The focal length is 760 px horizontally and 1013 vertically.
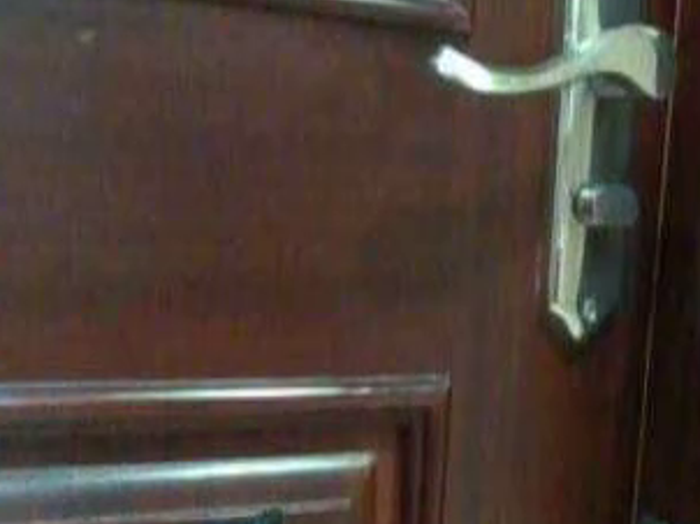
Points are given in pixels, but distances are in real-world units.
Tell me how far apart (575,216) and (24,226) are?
0.794 feet

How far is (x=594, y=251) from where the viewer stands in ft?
1.197

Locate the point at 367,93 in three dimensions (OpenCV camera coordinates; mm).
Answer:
(9, -56, 339)

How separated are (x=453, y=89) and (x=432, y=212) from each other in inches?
1.72

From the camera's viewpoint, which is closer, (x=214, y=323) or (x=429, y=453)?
(x=214, y=323)

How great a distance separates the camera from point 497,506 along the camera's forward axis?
37.4cm

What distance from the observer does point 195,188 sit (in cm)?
32.4

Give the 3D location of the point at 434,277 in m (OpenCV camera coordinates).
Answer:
(0.041, 0.005, 0.355)

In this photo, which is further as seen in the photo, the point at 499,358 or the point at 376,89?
the point at 499,358

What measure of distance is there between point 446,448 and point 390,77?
5.34 inches

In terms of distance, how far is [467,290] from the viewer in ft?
1.180

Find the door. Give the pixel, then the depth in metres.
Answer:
(22,228), 0.308 metres

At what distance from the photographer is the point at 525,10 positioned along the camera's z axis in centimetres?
35.5

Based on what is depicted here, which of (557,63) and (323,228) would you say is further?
(323,228)

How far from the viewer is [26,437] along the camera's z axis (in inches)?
12.46

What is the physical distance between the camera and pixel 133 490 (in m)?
0.329

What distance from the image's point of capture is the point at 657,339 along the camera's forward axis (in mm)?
374

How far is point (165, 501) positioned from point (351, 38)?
0.562ft
